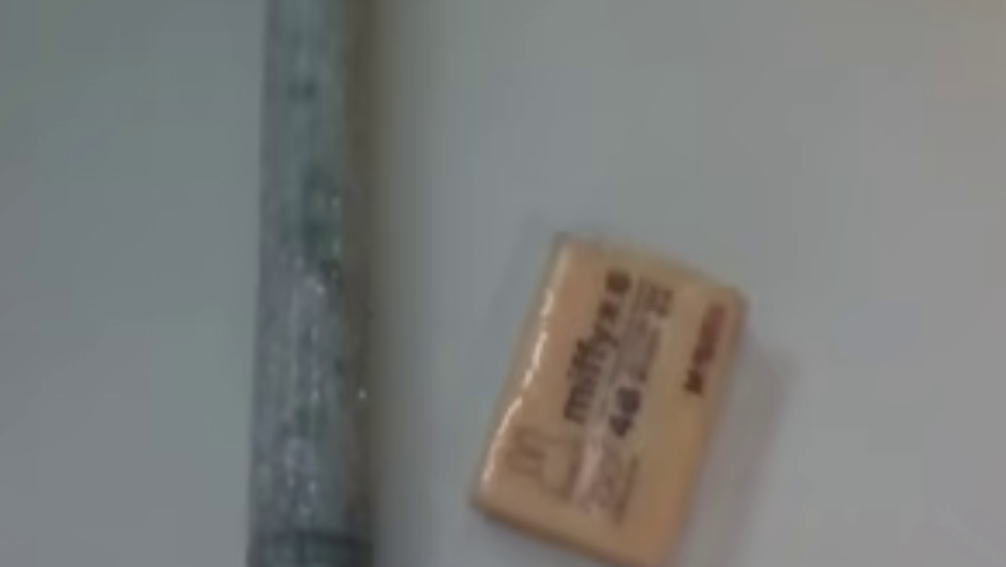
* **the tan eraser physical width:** 22 millimeters.
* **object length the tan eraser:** 32 millimeters.
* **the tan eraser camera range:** 227 millimeters.
